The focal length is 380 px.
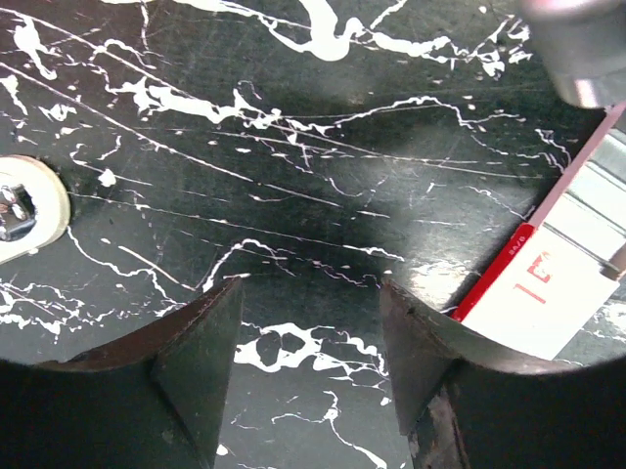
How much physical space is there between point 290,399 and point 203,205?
95mm

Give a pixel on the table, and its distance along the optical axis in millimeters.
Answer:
[323,147], 144 millimeters

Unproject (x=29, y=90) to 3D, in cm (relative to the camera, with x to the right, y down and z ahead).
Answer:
(-11.0, -5.7, 14.5)

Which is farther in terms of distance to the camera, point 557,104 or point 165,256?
point 165,256

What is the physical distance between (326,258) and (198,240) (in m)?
0.053

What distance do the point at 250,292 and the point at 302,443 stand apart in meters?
0.080

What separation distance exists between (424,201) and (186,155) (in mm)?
94

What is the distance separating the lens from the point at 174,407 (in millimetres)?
79

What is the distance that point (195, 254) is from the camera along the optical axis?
159 millimetres

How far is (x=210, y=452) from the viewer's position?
108mm

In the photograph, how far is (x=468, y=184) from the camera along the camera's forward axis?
5.69 inches

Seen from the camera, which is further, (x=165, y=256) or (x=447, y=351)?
(x=165, y=256)

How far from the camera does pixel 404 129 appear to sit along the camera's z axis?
0.462ft

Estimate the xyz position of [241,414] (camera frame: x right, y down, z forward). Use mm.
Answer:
(-34, 83, 178)

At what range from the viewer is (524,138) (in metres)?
0.139

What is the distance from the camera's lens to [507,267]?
0.466 feet

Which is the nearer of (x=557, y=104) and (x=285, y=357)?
(x=557, y=104)

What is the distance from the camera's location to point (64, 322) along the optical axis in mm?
171
